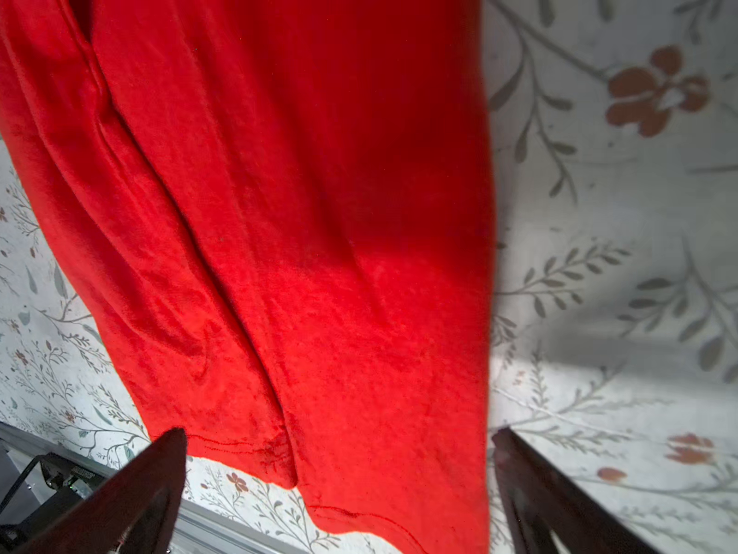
(1) What distance separates the spot at pixel (96, 233) from the camera, in inches? Just the number.
Solution: 6.2
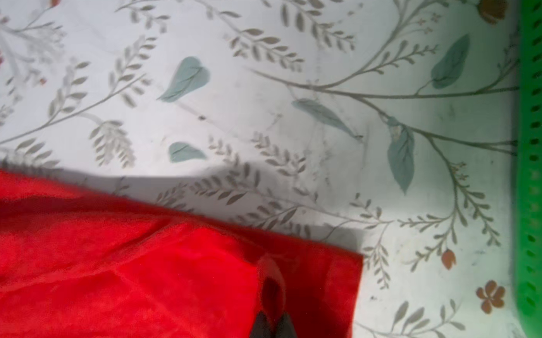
(2) What distance separates the spot at pixel (104, 197) from the camera, in inches? Just the number.
Solution: 6.1
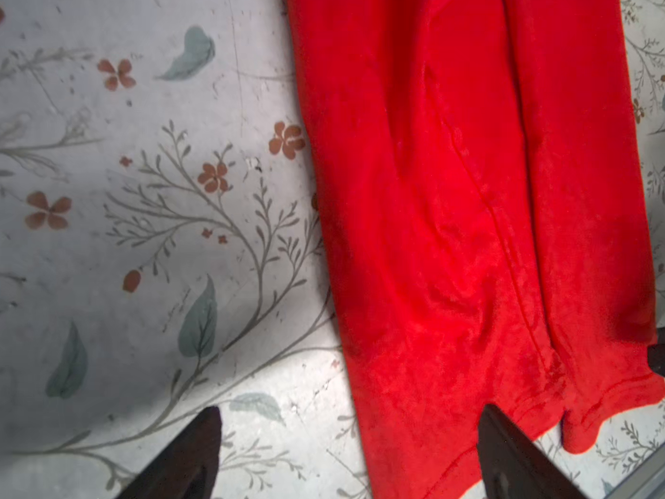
(3) What distance separates the spot at pixel (191, 259) from the camera, in inches? Just the number.
Solution: 5.4
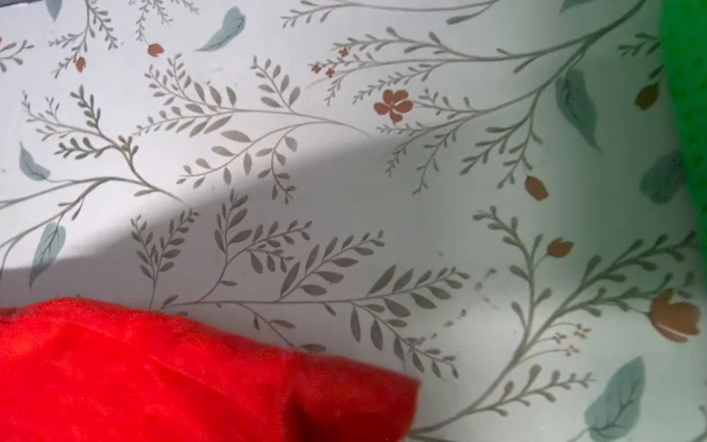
(4) What distance separates the spot at pixel (506, 223) from the camera, in inches? Just the number.
Solution: 7.1
